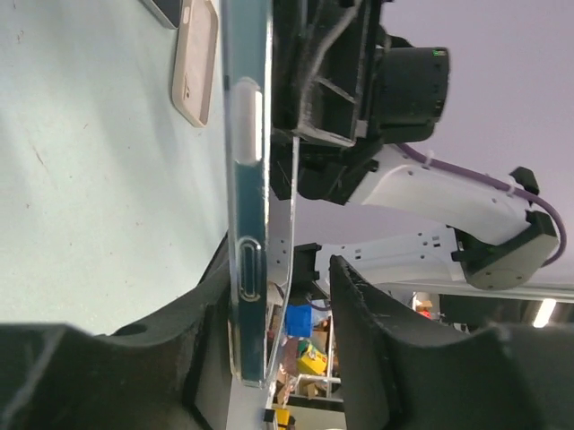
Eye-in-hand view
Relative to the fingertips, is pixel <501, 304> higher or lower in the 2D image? Lower.
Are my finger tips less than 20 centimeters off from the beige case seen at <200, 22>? No.
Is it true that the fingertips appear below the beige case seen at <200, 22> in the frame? Yes.
